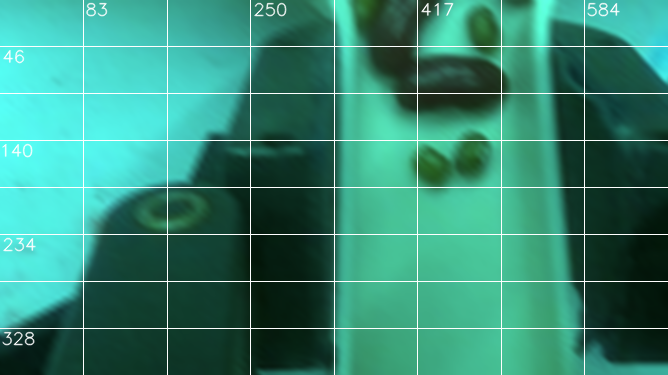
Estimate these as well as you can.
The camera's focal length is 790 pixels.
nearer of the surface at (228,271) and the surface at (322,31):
The surface at (228,271)
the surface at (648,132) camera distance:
7.1cm
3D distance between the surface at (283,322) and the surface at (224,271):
1.7cm
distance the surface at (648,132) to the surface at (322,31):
4.0cm
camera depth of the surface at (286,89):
8.2cm
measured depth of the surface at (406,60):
10.5cm
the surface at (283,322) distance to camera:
7.7cm
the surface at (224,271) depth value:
6.3cm
